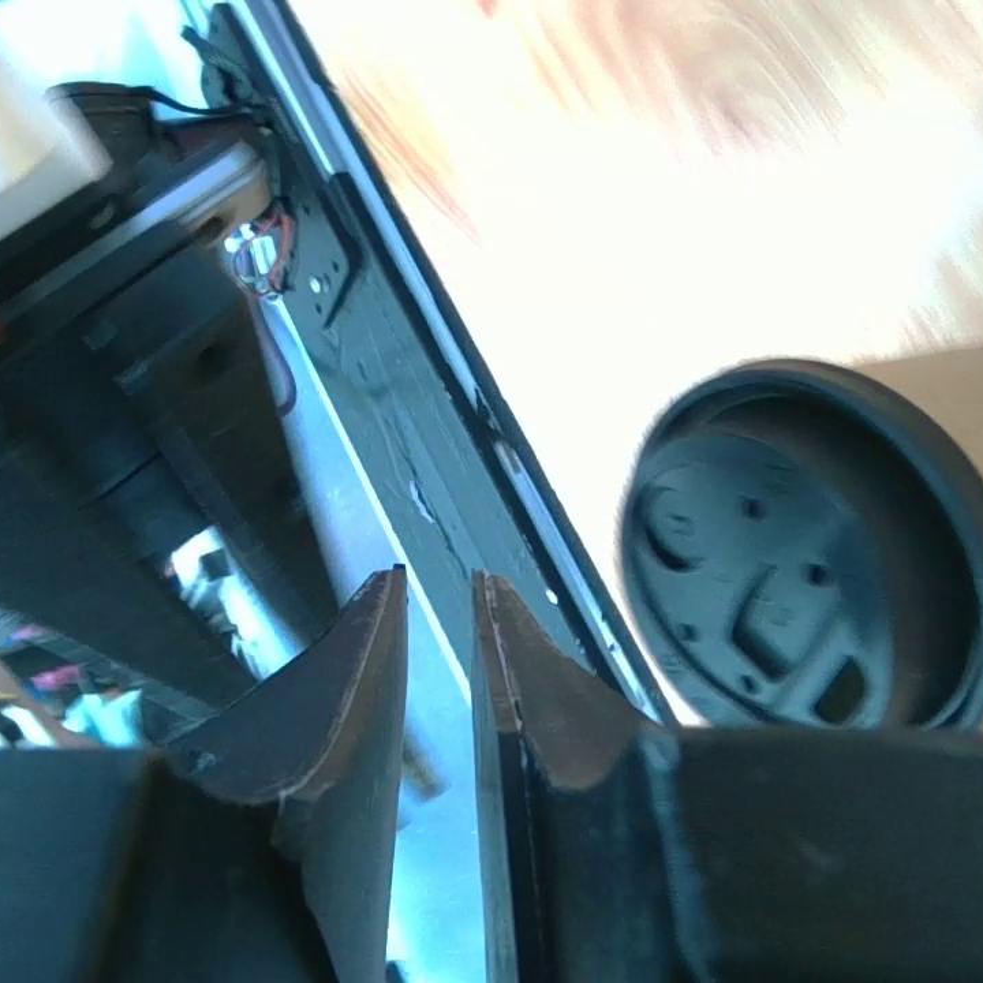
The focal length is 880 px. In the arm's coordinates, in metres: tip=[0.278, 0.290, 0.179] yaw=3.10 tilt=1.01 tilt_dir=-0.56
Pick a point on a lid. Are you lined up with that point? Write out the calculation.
Lid: at (807, 563)
Going straight down, the gripper lands at: (688, 491)
Error right in the picture ≈ 0.029 m
Error up in the picture ≈ -0.004 m
Picture right, in the arm's axes = (cos(yaw), sin(yaw)) = (cos(3.10), sin(3.10)) = (-0.999, 0.042)
Picture up, in the arm's axes = (-sin(yaw), cos(yaw)) = (-0.042, -0.999)
Move = error right * picture right + error up * picture up = 0.029 * (-0.999, 0.042) + (-0.004) * (-0.042, -0.999) = (-0.029, 0.005) m
New position = tip + move = (0.278, 0.290) + (-0.029, 0.005) = (0.249, 0.295) m
Distance to move = sqrt((-0.029)^2 + 0.005^2) = 0.029 m
Lined up (within 0.02 m)? 0.029 >= 0.02, so no
